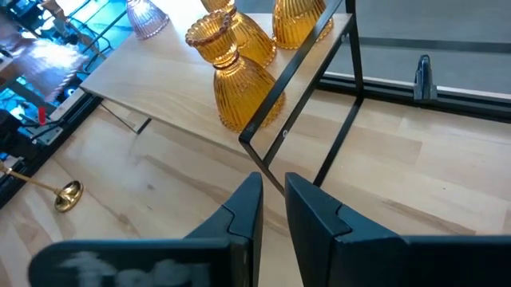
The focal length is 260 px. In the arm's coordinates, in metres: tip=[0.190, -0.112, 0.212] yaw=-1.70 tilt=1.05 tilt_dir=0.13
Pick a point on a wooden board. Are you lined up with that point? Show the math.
Wooden board: at (153, 76)
Spot straight below the gripper: (350, 273)
Error right in the image ≈ -0.198 m
Error up in the image ≈ 0.241 m
Image right, in the arm's axes = (cos(yaw), sin(yaw)) = (cos(-1.70), sin(-1.70)) = (-0.129, -0.992)
Image up, in the arm's axes = (-sin(yaw), cos(yaw)) = (0.992, -0.129)
Move = error right * image right + error up * image up = -0.198 * (-0.129, -0.992) + 0.241 * (0.992, -0.129) = (0.265, 0.165) m
New position = tip + move = (0.190, -0.112) + (0.265, 0.165) = (0.455, 0.053) m
Distance to move = sqrt(0.265^2 + 0.165^2) = 0.312 m
Lined up (within 0.02 m)? 0.312 >= 0.02, so no
